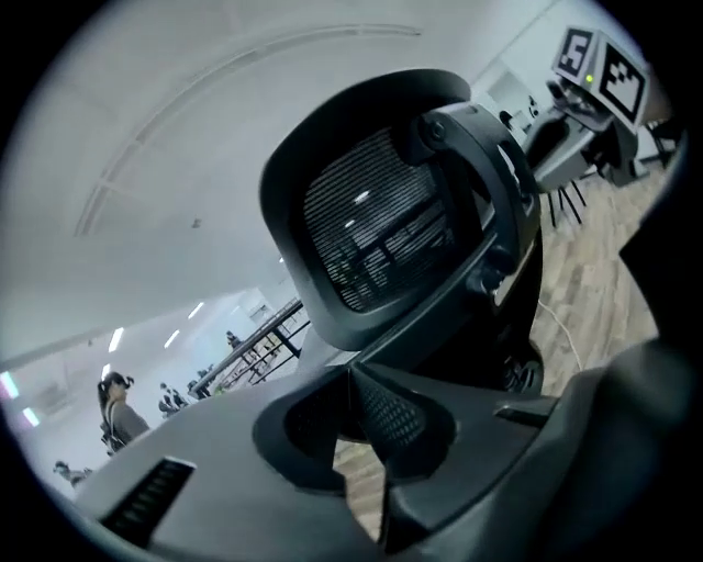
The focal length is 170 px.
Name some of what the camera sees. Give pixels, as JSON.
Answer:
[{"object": "chair", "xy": [385, 232]}]

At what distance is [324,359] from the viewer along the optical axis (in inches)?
30.06

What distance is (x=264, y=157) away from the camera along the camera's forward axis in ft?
7.468
